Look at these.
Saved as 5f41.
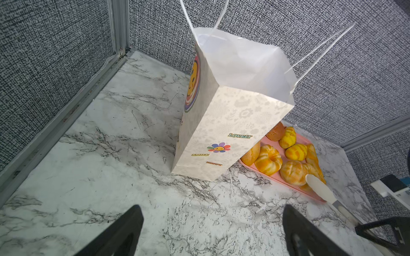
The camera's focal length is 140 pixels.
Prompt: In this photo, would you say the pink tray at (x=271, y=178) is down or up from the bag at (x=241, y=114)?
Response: Down

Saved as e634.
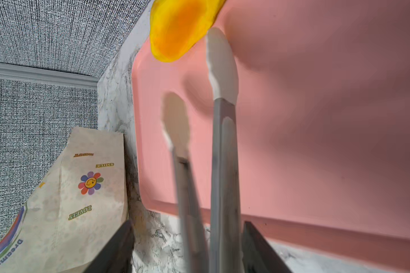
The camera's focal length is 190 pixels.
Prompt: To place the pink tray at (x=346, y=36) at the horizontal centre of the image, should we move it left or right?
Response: Left

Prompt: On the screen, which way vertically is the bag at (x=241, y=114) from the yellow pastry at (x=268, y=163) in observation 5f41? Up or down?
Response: Up

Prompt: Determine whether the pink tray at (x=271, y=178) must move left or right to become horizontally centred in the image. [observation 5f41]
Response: Left

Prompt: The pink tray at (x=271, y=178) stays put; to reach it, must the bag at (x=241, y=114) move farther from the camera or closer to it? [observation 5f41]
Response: Farther

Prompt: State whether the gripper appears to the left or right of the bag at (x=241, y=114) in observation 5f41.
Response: Left

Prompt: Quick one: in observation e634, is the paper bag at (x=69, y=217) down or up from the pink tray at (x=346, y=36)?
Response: Down

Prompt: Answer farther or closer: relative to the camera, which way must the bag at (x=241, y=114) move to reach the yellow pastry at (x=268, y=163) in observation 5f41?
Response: Farther

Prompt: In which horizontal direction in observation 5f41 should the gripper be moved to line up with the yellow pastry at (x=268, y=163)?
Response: Right

